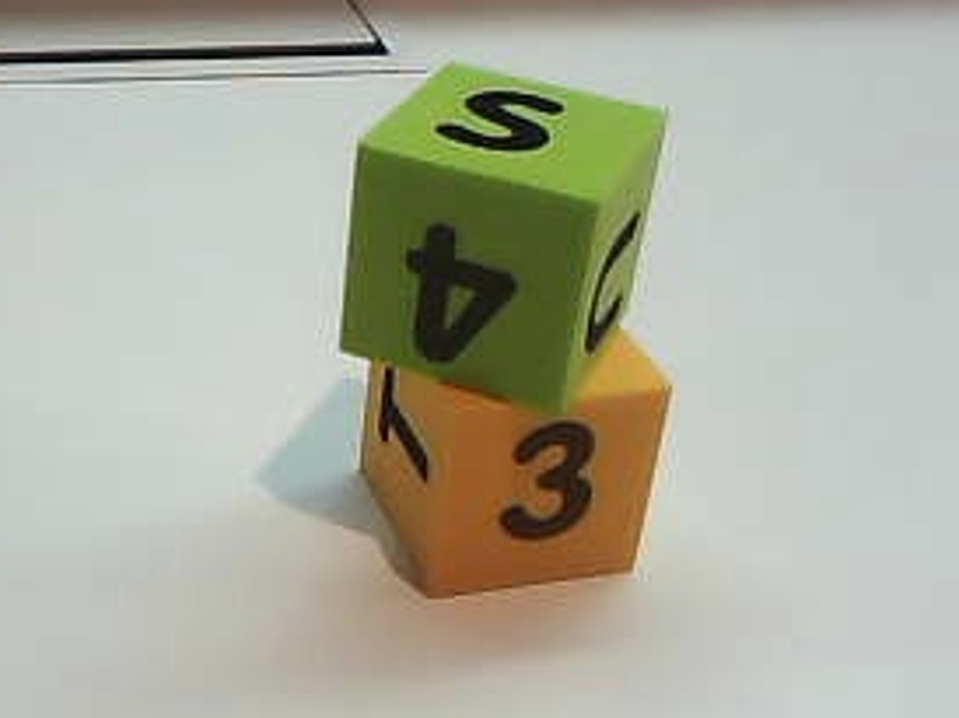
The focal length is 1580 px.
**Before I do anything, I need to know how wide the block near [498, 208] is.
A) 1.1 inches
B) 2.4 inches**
B)

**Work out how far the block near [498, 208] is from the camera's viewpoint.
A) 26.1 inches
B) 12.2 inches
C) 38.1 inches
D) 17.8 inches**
B)

